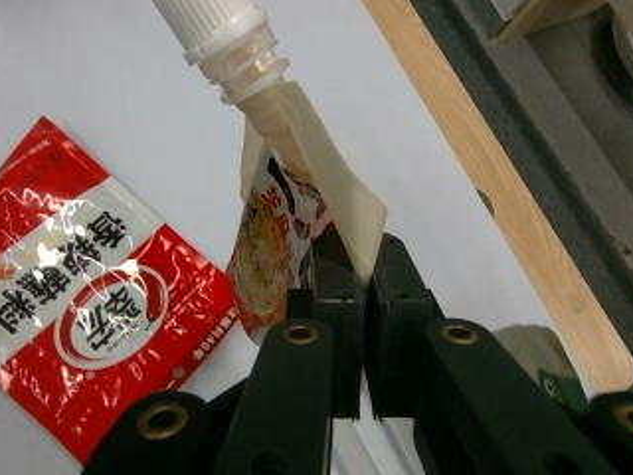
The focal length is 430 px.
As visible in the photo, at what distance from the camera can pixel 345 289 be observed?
0.082 meters

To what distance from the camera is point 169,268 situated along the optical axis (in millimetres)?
341

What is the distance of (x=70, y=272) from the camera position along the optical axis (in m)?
0.318

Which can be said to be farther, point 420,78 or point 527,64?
point 527,64

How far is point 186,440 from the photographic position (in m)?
0.052

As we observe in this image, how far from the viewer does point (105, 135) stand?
1.194 feet

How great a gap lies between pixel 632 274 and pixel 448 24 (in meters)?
0.989

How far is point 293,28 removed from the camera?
45.8 cm

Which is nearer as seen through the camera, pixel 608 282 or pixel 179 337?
pixel 179 337

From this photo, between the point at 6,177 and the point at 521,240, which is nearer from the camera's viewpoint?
the point at 6,177

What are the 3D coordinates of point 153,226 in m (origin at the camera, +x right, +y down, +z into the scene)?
(-0.133, -0.009, 0.350)

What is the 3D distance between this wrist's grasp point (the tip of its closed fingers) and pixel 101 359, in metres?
0.262

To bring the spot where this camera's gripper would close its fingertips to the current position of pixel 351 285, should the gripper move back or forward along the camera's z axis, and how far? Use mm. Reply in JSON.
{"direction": "back", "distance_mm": 29}

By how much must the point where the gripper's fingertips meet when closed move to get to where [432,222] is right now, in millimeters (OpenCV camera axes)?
(107, -21, 318)

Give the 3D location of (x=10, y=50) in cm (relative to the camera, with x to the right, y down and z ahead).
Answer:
(-26.2, -16.0, 36.4)

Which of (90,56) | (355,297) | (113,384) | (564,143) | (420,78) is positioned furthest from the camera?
(564,143)

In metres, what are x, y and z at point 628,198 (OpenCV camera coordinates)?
(1.026, -0.127, 1.407)

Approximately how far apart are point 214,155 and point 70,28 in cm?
17.5

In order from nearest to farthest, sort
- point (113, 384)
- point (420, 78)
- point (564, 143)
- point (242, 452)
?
point (242, 452) → point (113, 384) → point (420, 78) → point (564, 143)

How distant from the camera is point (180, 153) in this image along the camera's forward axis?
378 mm

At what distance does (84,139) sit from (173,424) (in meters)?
0.365

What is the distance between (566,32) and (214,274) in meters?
1.792

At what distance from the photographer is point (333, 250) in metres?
0.098

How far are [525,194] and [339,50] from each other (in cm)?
27.1

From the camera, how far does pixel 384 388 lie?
79 millimetres

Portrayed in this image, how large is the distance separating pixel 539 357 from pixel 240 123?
31.0 cm

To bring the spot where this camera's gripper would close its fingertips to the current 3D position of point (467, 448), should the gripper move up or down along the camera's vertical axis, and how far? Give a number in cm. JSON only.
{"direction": "down", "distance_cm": 2.0}
